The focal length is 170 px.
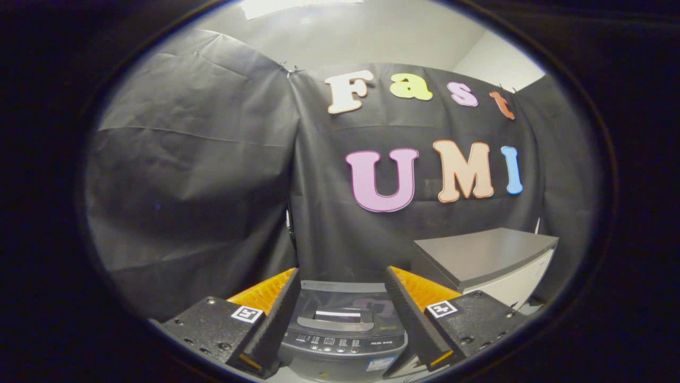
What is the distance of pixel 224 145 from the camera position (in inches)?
15.05

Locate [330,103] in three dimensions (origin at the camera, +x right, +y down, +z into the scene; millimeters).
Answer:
(-69, -510, 706)

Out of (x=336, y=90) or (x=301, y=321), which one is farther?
(x=336, y=90)

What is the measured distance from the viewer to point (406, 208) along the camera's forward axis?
0.663m

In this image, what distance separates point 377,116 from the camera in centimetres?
67.0

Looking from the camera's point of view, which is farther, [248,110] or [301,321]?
[248,110]

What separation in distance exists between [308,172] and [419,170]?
0.450m

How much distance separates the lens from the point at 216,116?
13.50 inches

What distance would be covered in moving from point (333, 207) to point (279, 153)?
12.85 inches

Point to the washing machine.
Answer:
(342,332)

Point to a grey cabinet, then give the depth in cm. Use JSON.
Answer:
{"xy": [486, 258], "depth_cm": 23.7}

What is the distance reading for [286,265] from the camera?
2.052 feet

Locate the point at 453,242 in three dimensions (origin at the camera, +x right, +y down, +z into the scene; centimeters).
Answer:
(29.6, 13.8, 39.2)

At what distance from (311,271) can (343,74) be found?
3.666ft

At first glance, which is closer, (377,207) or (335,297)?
(335,297)

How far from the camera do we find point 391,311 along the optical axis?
0.378 m

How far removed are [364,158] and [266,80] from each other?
61.6 cm

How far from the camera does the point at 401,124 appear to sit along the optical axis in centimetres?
65.1

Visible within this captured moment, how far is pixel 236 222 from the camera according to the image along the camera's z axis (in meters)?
0.428
